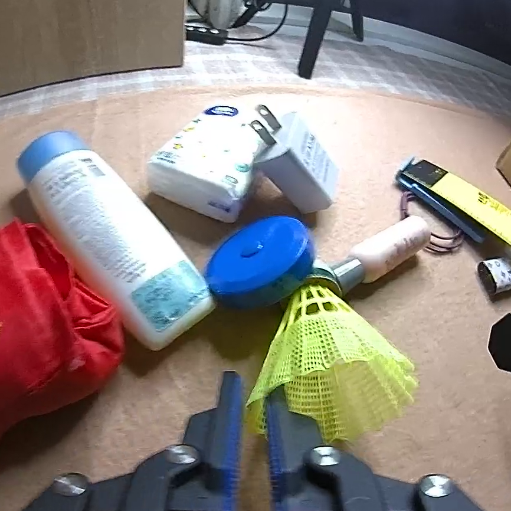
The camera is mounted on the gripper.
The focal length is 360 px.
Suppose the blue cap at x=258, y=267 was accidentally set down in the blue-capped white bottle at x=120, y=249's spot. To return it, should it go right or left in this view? right
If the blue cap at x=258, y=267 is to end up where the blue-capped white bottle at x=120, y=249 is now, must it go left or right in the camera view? left
